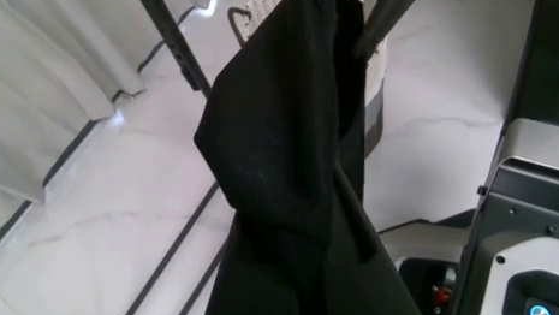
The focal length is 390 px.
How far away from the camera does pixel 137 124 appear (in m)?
1.472

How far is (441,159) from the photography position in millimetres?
1178

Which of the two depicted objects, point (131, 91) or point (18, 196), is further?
point (131, 91)

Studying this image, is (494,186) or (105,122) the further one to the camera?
(105,122)

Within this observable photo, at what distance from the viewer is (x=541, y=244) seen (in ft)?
1.238

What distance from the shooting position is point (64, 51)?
1277 millimetres

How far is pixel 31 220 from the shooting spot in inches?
52.69

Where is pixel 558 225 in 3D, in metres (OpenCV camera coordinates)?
(0.274, 0.067, 0.402)

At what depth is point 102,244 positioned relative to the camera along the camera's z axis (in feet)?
4.084

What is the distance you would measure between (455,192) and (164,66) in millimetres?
1178

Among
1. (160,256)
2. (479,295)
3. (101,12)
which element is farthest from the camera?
(101,12)

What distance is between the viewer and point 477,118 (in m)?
1.224

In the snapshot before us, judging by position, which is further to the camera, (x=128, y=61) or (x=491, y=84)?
(x=128, y=61)

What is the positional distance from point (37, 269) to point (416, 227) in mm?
1169

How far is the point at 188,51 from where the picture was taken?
0.793 m

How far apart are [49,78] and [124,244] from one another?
25.33 inches

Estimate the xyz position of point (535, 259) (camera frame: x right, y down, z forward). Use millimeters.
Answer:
(233, 93, 371)

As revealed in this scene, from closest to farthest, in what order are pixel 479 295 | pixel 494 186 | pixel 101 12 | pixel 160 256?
pixel 479 295, pixel 494 186, pixel 160 256, pixel 101 12

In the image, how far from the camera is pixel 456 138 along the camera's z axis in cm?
120.3

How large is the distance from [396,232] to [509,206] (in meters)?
0.453

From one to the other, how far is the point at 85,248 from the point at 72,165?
13.93 inches

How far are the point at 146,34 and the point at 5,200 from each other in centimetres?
81.5

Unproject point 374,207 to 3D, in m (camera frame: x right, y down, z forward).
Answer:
(0.269, 0.143, 1.143)
